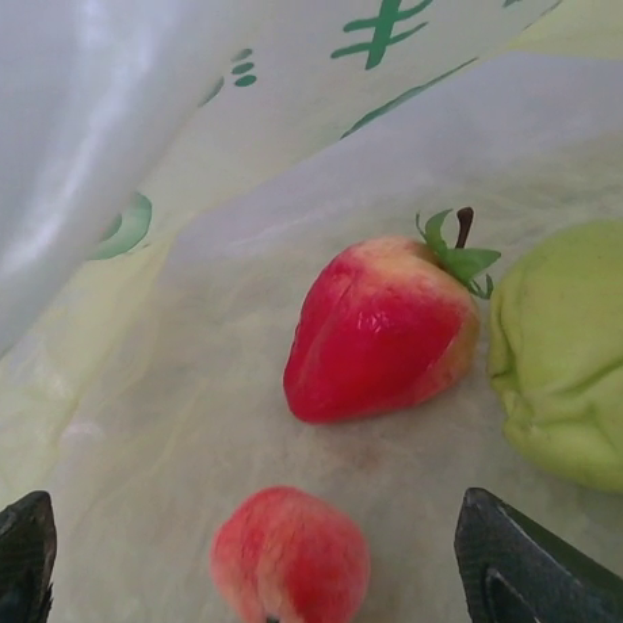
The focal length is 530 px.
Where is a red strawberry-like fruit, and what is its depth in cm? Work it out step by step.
Location: (383, 329)
Edge pixels: (361, 243), (419, 402)
Apparent size = √((419 − 361)² + (402 − 243)²) = 169 px
Real size ≈ 5.7 cm
Depth = focal length × real size ÷ apparent size = 530 × 5.7 ÷ 169 = 17.9 cm
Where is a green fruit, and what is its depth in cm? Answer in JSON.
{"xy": [587, 355], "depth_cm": 12.0}
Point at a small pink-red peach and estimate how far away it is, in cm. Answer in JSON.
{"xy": [291, 560], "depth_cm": 13.5}
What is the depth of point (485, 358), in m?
0.190
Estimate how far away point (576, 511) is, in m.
0.146
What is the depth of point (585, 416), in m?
0.121
